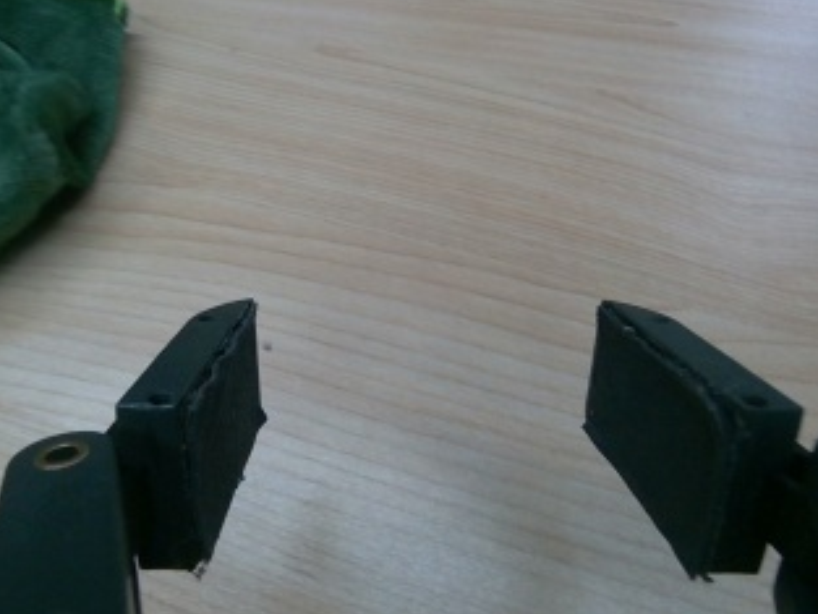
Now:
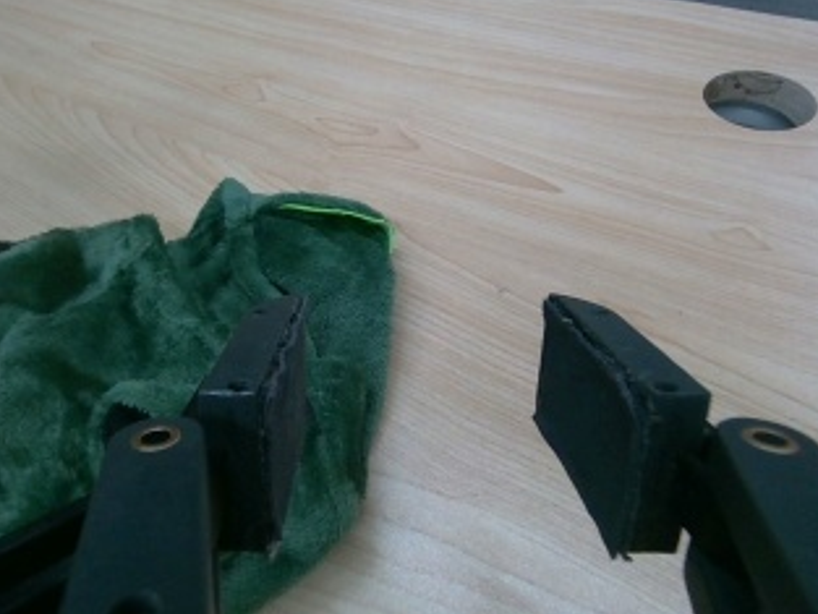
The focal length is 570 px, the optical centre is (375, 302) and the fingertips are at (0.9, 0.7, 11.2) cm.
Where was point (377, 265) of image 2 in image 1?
[101, 17]
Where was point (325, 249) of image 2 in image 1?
[46, 5]
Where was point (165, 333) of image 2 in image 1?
out of view
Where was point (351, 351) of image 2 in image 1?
[71, 74]
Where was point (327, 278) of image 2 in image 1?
[46, 24]
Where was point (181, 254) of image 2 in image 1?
out of view
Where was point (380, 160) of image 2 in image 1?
out of view
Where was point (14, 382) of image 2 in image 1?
out of view
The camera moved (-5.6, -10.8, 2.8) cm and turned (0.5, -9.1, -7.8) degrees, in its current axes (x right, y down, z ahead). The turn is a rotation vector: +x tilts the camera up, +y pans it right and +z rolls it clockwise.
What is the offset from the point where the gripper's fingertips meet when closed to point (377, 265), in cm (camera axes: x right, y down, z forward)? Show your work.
Match in image 1: (101, 17)
Lens distortion: small
Corrected for the turn = (101, 17) rotated by (-0.5, 9.1, 7.8) degrees = (243, 12)
Shift in y = 12 − 265 = -253 px
Pixels from centre = 12 − 302 = -290 px
Depth = (focal length × move down − pixels from centre × move ahead) / shift = (570 × (-10.8) − (-290) × 2.8) / (-253) = (-6156 − (-812)) / (-253) = -5344 / (-253) = 21.1 cm
Right of the camera = (x − centre x) × depth / focal length = (377 − 375) × 21.1 / 570 = 0.1 cm
Down from the camera = (y − centre y) × depth / focal length = (265 − 302) × 21.1 / 570 = -1.4 cm
Offset = (right, down, depth) − fingertips = (0.1, -1.4, 21.1) − (0.9, 0.7, 11.2) = (-0.8, -2.1, 9.9) cm
Between the fingers? no
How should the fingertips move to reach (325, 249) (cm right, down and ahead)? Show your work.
Match in image 1: (46, 5)
Lens distortion: small
Corrected for the turn = (46, 5) rotated by (-0.5, 9.1, 7.8) degrees = (197, -2)
Shift in y = -2 − 249 = -251 px
Pixels from centre = -2 − 302 = -304 px
Depth = (focal length × move down − pixels from centre × move ahead) / shift = (570 × (-10.8) − (-304) × 2.8) / (-251) = (-6156 − (-851.2)) / (-251) = -5304.8 / (-251) = 21.1 cm
Right of the camera = (x − centre x) × depth / focal length = (325 − 375) × 21.1 / 570 = -1.9 cm
Down from the camera = (y − centre y) × depth / focal length = (249 − 302) × 21.1 / 570 = -2.0 cm
Offset = (right, down, depth) − fingertips = (-1.9, -2.0, 21.1) − (0.9, 0.7, 11.2) = (-2.8, -2.7, 9.9) cm
Between the fingers? no
